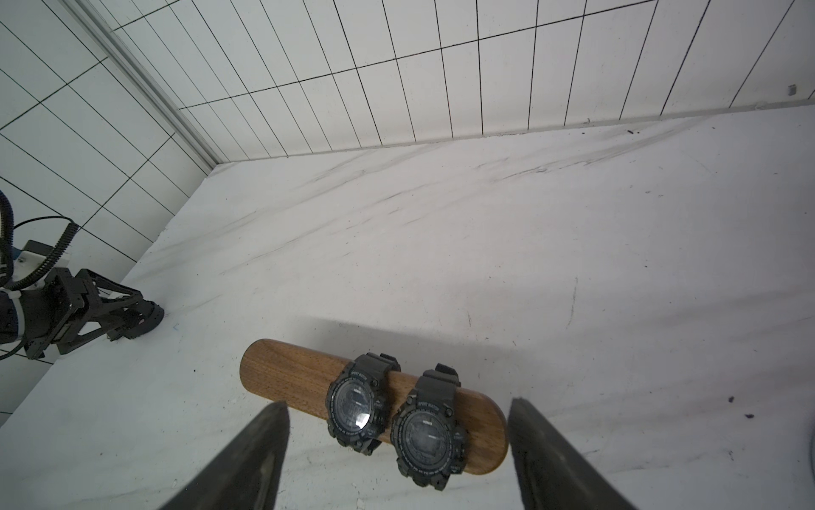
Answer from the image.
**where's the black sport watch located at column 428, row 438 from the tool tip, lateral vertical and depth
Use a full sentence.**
To bring the fingertips to the black sport watch located at column 428, row 438, the gripper must move 2 centimeters right, 11 centimeters down and 6 centimeters forward.

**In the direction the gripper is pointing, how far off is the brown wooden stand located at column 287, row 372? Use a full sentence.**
Projected onto the approach axis, the distance from the fingertips to the brown wooden stand comes to 13 centimeters.

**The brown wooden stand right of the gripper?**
no

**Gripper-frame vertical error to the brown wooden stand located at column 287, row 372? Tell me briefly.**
Shift 13 centimeters down.

